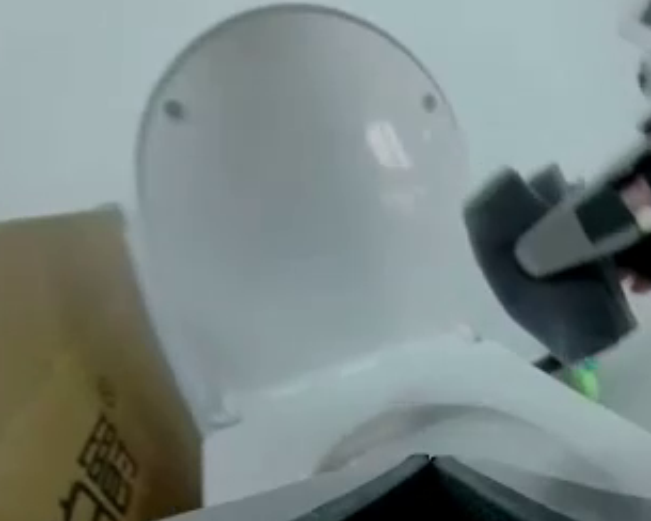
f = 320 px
depth of the surface at (348, 295): 0.363 metres.
further back: the surface at (378, 419) or the surface at (353, 244): The surface at (353, 244).
the surface at (246, 161) to the surface at (348, 295) straight line: 0.176 metres.
